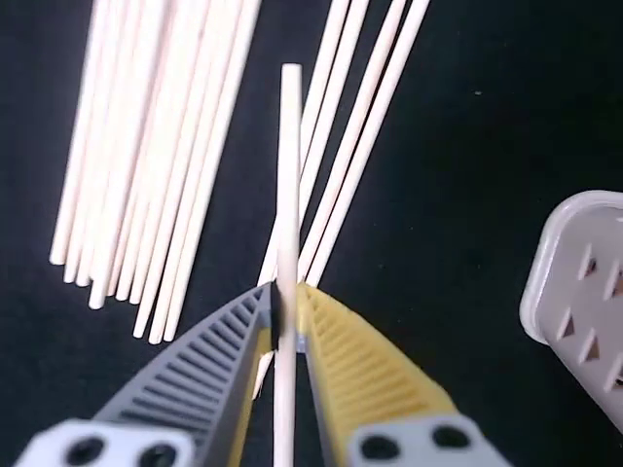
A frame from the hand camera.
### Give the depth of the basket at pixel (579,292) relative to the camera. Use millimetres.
approx. 164 mm

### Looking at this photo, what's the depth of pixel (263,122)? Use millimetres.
approx. 172 mm

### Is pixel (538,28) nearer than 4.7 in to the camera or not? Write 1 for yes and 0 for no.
0

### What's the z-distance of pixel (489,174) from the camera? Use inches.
approx. 7.0 in

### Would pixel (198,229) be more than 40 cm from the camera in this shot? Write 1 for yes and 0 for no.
0

